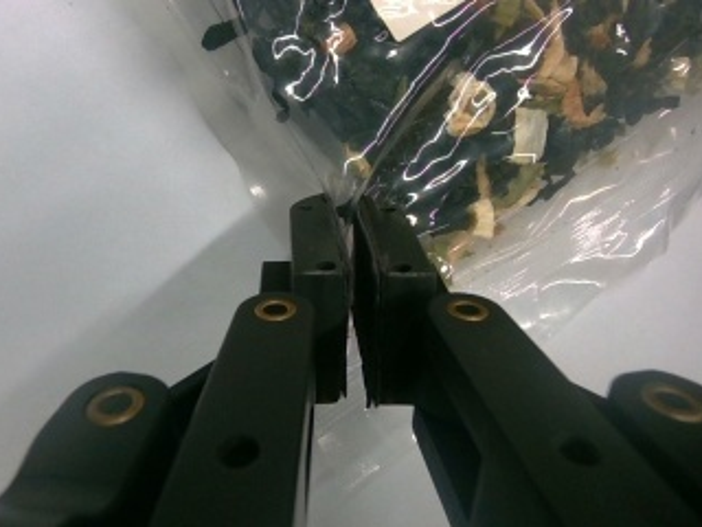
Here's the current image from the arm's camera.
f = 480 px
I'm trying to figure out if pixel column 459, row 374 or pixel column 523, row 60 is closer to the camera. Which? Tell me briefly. Pixel column 459, row 374, by the look of it.
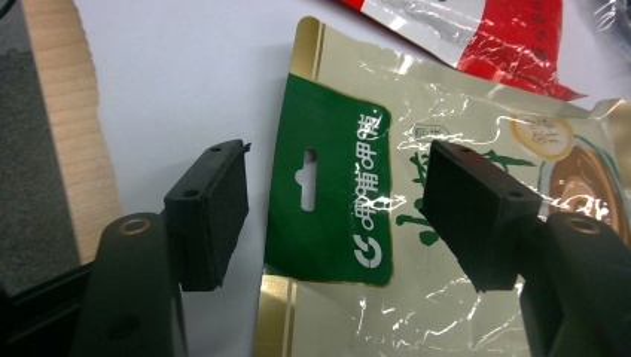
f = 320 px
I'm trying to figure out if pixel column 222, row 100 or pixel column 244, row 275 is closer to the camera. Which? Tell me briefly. Pixel column 244, row 275, by the look of it.
